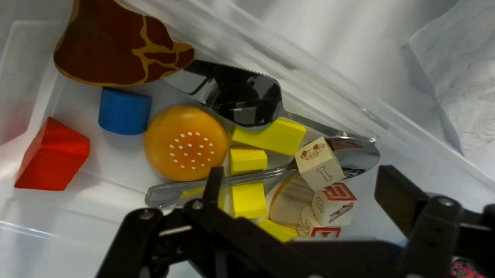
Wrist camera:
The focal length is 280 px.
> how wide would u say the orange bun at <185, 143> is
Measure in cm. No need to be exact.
7 cm, roughly.
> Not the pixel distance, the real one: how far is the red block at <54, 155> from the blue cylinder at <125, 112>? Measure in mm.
Around 56 mm.
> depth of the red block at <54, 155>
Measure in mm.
It's about 202 mm away.
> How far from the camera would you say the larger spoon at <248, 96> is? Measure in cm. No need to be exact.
Depth: 23 cm.
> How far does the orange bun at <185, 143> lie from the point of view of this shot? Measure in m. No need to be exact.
The depth is 0.23 m.
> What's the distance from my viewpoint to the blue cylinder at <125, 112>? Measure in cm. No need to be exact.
22 cm.
